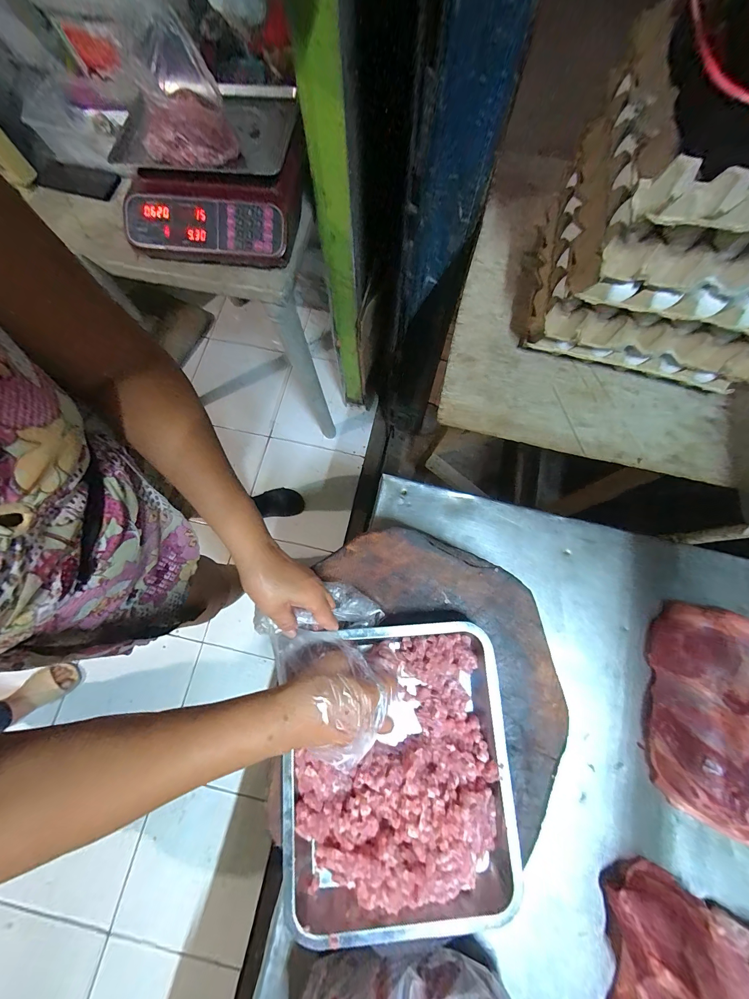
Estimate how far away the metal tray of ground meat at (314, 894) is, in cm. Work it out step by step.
Endpoints: (400, 626), (400, 945)
Actual size: about 36.2 cm
Size in the image = 945 - 626 = 319 px
Focal length: about 330 px
Distance from the camera = focal length * actual size / size in the image = 330 * 36.2 / 319 = 37.4 cm
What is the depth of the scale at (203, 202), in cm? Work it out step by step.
Endpoints: (128, 186), (305, 186)
Actual size: about 34.9 cm
Size in the image = 305 - 128 = 177 px
Distance from the camera = focal length * actual size / size in the image = 330 * 34.9 / 177 = 65.1 cm
